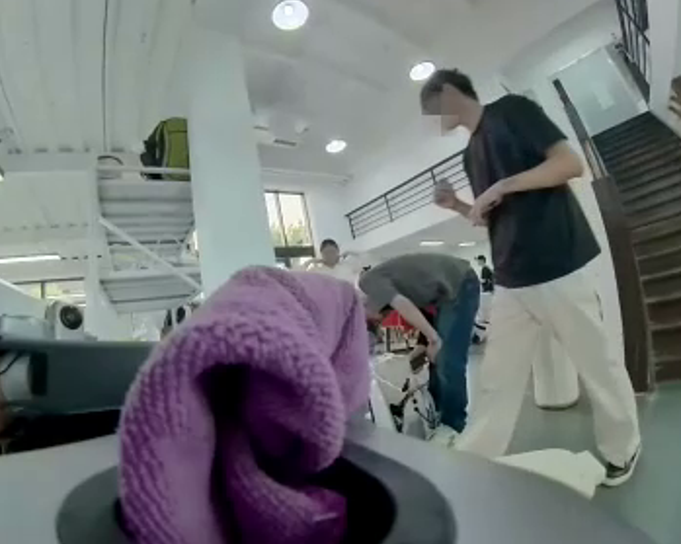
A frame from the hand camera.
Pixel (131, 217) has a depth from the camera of 140 centimeters.
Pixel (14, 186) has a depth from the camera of 188 centimeters.
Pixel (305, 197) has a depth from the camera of 773 centimeters.
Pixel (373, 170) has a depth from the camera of 764 centimeters.
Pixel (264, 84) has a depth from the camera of 492 centimeters.
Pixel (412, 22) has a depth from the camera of 434 centimeters.
